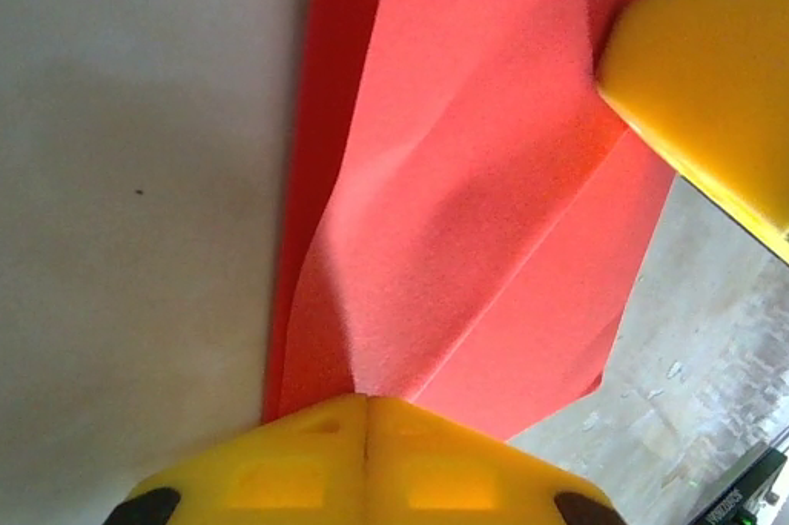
Q: Quick one: in the hand's frame, is the red paper sheet near (495, 217) up or down from the tool line, and how far in cm? Format: JSON Use signs: + is up.
A: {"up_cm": 3.0}
Q: The red paper sheet near (495, 217): left or right of the hand? Format: JSON
A: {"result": "right"}
Q: Along the gripper's pointing direction, would the red paper sheet near (495, 217) lie beyond a 3 centimetres advance? Format: JSON
A: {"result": false}
